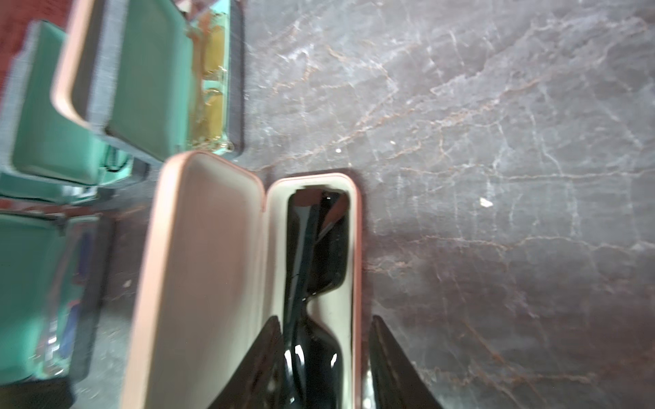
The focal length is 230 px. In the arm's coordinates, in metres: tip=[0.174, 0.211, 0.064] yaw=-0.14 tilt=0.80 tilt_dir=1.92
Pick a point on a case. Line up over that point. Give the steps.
Case: at (183, 365)
Spot straight below the gripper: (359, 309)
Offset right in the image ≈ -0.065 m
Offset up in the image ≈ -0.018 m
Image right, in the arm's axes = (cos(yaw), sin(yaw)) = (cos(-0.14), sin(-0.14)) = (0.990, -0.140)
Image up, in the arm's axes = (-sin(yaw), cos(yaw)) = (0.140, 0.990)
Move = offset right × image right + offset up × image up = -0.065 × (0.990, -0.140) + (-0.018) × (0.140, 0.990) = (-0.067, -0.009) m
New position = tip + move = (0.174, 0.211) + (-0.067, -0.009) = (0.107, 0.202) m
Length of the move = √((-0.067)² + (-0.009)²) = 0.068 m
Lined up before the move (within 0.02 m)? 0.068 ≥ 0.02, so no
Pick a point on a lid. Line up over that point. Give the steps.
Lid: at (53, 151)
Spot straight below the gripper: (359, 309)
Offset right in the image ≈ -0.309 m
Offset up in the image ≈ 0.127 m
Image right, in the arm's axes = (cos(yaw), sin(yaw)) = (cos(-0.14), sin(-0.14)) = (0.990, -0.140)
Image up, in the arm's axes = (-sin(yaw), cos(yaw)) = (0.140, 0.990)
Move = offset right × image right + offset up × image up = -0.309 × (0.990, -0.140) + 0.127 × (0.140, 0.990) = (-0.288, 0.169) m
New position = tip + move = (0.174, 0.211) + (-0.288, 0.169) = (-0.114, 0.380) m
Length of the move = √((-0.288)² + 0.169²) = 0.334 m
Lined up before the move (within 0.02 m)? 0.334 ≥ 0.02, so no
